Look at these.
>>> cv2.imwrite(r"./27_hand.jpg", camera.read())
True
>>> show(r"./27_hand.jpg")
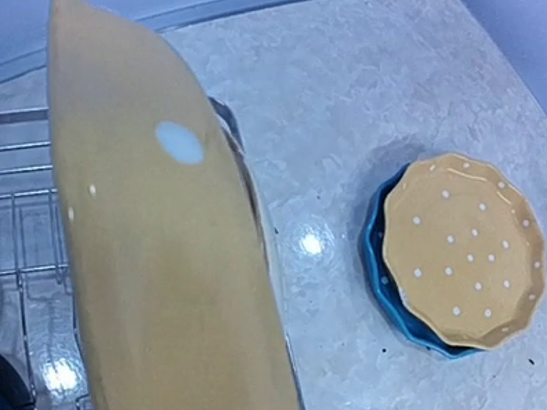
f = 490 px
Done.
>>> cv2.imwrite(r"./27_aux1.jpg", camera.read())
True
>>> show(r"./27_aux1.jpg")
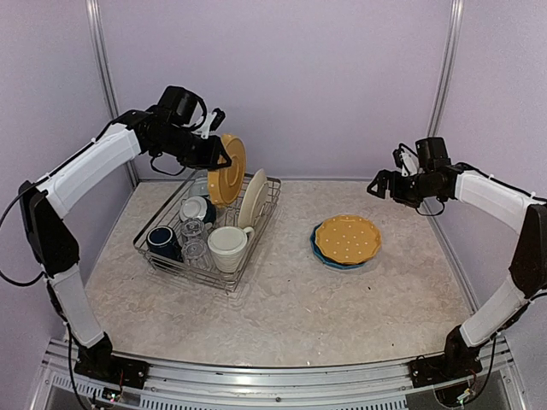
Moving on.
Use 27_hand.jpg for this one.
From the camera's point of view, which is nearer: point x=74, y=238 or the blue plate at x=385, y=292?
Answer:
Point x=74, y=238
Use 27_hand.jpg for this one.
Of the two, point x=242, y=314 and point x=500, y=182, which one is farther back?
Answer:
Point x=500, y=182
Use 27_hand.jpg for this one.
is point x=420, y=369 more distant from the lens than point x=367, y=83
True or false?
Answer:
False
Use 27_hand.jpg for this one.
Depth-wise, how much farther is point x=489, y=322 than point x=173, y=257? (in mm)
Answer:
360mm
